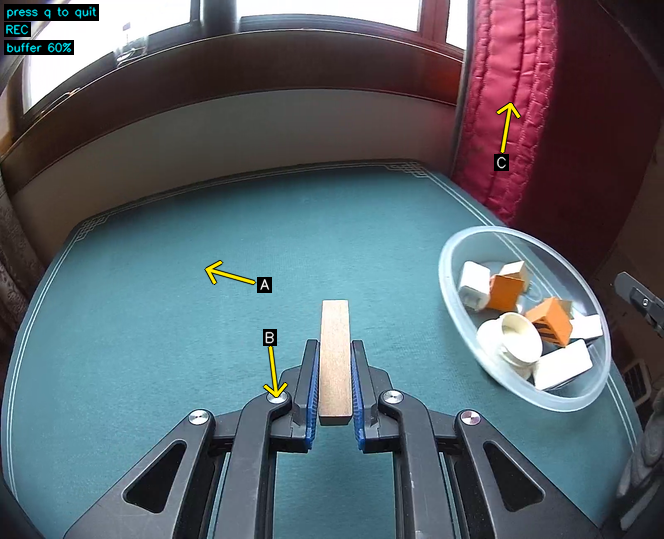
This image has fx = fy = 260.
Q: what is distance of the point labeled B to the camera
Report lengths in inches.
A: about 3.1 inches
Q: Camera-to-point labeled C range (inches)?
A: about 9.5 inches
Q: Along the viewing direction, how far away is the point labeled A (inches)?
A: about 9.6 inches
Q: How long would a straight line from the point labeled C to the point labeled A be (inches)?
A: about 18.5 inches
